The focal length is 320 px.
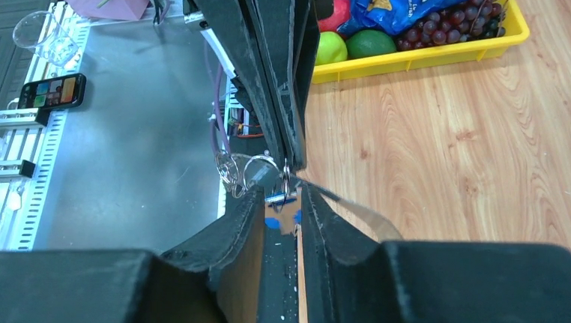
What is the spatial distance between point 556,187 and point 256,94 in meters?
0.56

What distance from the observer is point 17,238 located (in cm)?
56.9

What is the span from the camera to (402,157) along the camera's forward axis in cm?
53.2

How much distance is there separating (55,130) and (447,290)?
2.546ft

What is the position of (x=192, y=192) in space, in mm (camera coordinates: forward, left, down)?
(555, 161, 54)

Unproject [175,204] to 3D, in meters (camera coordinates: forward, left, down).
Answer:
(0.553, 0.189, 0.073)

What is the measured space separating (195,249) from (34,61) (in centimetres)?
86.8

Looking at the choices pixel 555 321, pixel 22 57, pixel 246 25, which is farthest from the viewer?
pixel 22 57

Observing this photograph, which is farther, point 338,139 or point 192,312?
point 338,139

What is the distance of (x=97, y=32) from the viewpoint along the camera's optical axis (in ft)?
2.35

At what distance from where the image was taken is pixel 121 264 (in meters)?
0.03

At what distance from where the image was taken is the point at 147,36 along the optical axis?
69.2 centimetres

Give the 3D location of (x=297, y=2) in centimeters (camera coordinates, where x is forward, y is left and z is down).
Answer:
(14.1, -0.5, -7.1)

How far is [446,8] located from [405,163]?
0.26 metres

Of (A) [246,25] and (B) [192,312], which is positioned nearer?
(B) [192,312]

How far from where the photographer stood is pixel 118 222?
556 millimetres

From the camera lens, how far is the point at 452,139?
0.53m

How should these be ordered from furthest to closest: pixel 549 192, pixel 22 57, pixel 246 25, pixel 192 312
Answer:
1. pixel 22 57
2. pixel 549 192
3. pixel 246 25
4. pixel 192 312

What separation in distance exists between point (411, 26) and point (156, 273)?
1.968ft

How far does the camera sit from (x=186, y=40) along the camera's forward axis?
0.67 meters

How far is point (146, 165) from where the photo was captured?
23.06 inches

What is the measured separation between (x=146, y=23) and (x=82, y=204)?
0.41 meters
